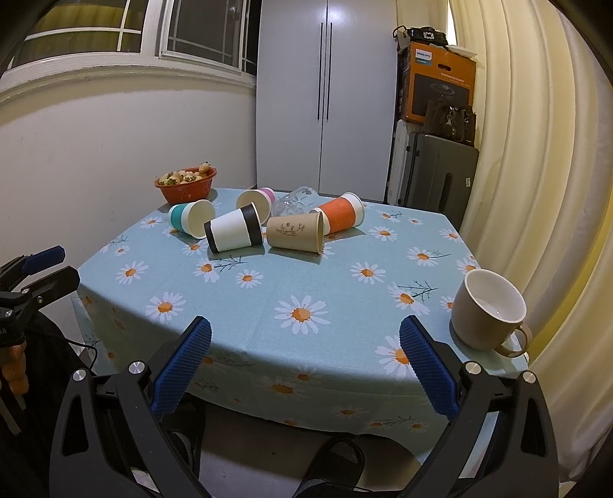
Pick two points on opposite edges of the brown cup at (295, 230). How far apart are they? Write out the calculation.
Actual size ≈ 5.6 cm
Endpoints: (295, 215), (295, 249)
Size in pixels = 249 - 215 = 34 px
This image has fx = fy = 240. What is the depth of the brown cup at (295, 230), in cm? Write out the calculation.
Depth = focal length * actual size / size in pixels = 240 * 5.6 / 34 = 39.5 cm
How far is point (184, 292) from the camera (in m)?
0.31
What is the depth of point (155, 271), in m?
0.34
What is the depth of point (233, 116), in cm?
130.6
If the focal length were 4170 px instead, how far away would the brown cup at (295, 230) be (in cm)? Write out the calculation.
Depth = focal length * actual size / size in pixels = 4170 * 5.6 / 34 = 686.8 cm
